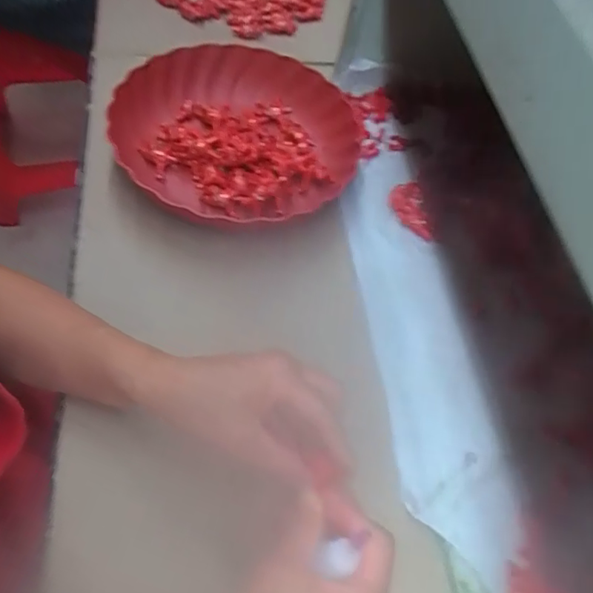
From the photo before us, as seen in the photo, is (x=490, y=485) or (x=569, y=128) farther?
(x=490, y=485)

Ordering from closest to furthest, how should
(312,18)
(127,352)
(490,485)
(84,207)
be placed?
(127,352) < (490,485) < (84,207) < (312,18)

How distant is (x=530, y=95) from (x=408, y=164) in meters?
0.30

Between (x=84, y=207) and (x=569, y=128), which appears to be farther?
(x=84, y=207)

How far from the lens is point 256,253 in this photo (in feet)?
1.66

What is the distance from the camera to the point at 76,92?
4.792ft

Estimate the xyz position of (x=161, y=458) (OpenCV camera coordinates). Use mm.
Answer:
(-94, 113, 381)

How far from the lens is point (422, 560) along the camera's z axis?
1.263ft

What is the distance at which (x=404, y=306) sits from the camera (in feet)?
1.57

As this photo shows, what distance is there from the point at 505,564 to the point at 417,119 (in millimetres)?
451

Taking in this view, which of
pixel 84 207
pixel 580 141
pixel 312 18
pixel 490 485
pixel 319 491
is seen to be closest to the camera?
pixel 580 141

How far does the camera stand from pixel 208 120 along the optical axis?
57.5cm

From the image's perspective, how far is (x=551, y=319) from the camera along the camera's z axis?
1.609 feet

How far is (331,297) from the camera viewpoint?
48.2 cm

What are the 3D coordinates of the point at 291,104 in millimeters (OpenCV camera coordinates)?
(-5, -206, 588)

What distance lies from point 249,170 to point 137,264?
13.7 centimetres

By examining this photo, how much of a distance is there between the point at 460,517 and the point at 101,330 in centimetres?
28.7

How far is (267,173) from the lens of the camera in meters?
0.52

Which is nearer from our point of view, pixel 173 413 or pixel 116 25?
pixel 173 413

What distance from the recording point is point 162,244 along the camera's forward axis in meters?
0.51

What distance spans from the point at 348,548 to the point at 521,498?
0.640 feet

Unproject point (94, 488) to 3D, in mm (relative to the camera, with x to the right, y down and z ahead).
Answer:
(-140, 133, 380)

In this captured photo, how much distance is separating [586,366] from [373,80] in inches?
14.41
